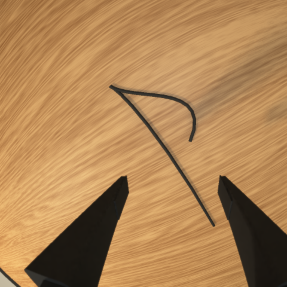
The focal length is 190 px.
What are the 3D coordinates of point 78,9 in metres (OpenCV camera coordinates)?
(-0.074, -0.139, 0.154)

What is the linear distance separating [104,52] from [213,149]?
0.470 feet

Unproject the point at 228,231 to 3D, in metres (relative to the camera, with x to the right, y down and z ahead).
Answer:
(0.104, 0.112, 0.200)

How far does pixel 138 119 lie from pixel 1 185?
0.26 meters

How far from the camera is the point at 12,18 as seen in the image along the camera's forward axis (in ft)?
0.55

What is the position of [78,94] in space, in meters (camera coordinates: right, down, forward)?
(-0.068, -0.049, 0.180)

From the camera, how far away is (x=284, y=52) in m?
0.13

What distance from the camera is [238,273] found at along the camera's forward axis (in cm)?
22.5

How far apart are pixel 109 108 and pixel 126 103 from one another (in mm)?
18

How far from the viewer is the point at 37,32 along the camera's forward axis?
0.17 meters

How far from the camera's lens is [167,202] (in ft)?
0.65

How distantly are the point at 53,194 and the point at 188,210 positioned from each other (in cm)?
17.5

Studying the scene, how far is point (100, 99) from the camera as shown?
178mm

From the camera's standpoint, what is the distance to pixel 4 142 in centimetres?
21.8

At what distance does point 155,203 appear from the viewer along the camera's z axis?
0.20 m

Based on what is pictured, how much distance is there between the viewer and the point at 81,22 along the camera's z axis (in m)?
0.16
